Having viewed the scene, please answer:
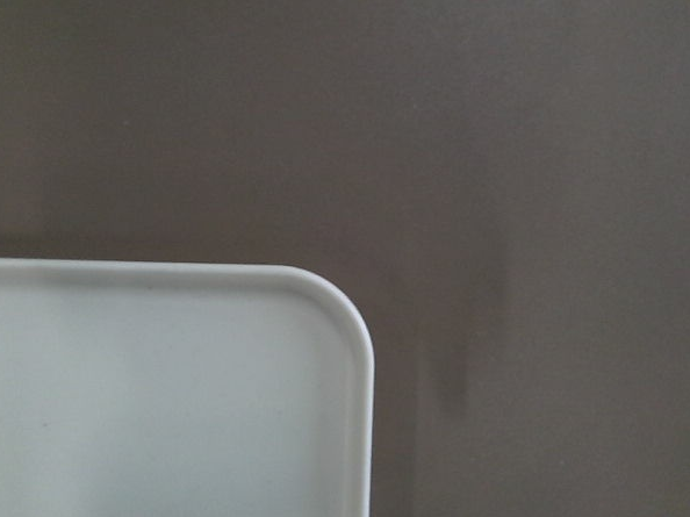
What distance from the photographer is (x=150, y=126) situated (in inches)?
8.78

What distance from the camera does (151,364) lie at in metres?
0.22

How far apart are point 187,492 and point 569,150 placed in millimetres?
212

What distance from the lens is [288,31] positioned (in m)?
0.22

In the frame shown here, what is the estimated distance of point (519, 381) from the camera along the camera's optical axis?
0.22 meters

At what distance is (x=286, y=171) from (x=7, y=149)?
0.392 ft

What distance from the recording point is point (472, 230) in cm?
21.9

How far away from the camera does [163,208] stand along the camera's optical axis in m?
0.22

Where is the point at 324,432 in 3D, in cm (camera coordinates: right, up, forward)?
(-0.8, -7.2, 22.3)

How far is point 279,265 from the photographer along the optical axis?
221mm

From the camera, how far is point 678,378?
217 mm

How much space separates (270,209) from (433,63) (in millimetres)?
89

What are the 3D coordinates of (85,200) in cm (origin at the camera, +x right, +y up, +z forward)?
(-10.9, 2.5, 22.6)

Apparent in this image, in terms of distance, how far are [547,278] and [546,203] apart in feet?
0.10

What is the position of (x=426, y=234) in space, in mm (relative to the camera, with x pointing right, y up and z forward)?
(33, 10, 220)

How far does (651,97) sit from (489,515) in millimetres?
182

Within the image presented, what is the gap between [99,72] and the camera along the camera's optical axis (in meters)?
0.22

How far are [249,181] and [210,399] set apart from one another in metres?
0.09
